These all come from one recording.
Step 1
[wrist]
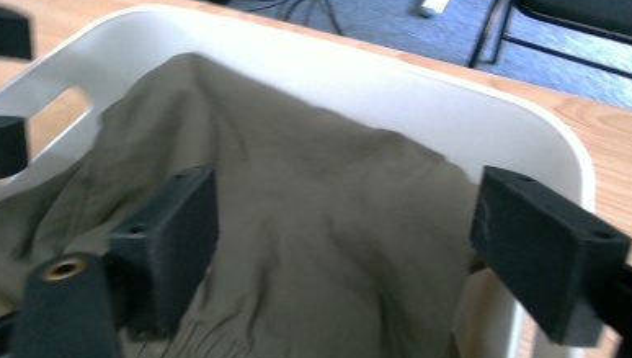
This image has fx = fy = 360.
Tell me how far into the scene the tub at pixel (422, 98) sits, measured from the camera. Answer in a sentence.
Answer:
The depth of the tub at pixel (422, 98) is 17.9 centimeters.
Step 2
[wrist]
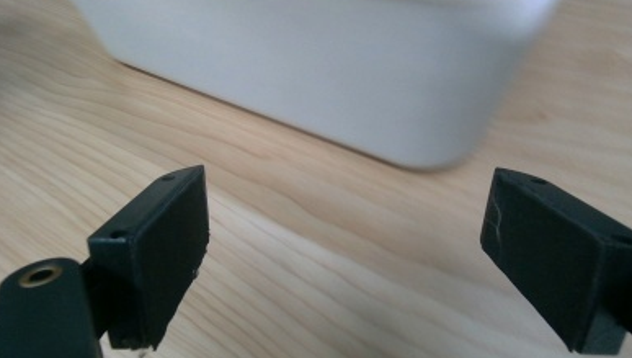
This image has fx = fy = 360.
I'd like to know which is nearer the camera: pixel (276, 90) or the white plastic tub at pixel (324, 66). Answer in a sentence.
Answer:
Weighing pixel (276, 90) against the white plastic tub at pixel (324, 66) for camera distance, the nearer is the white plastic tub at pixel (324, 66).
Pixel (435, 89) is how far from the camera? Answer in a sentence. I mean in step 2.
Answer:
The distance from the camera to pixel (435, 89) is 12.7 centimeters.
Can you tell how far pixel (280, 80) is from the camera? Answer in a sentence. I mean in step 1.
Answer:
The camera sees pixel (280, 80) at a depth of 21.7 centimeters.
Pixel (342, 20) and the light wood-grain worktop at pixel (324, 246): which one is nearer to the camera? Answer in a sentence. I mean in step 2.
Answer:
Measured from the camera, the closer of pixel (342, 20) and the light wood-grain worktop at pixel (324, 246) is pixel (342, 20).
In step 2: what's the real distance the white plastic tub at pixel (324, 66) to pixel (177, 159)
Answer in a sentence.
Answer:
Measured in 3D, the distance from the white plastic tub at pixel (324, 66) to pixel (177, 159) is 10.0 centimeters.
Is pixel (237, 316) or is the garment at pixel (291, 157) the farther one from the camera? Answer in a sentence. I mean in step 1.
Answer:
Of pixel (237, 316) and the garment at pixel (291, 157), the one farther from the camera is the garment at pixel (291, 157).
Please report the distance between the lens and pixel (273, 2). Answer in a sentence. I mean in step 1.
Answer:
By my estimate, pixel (273, 2) is 145.8 centimeters from the camera.
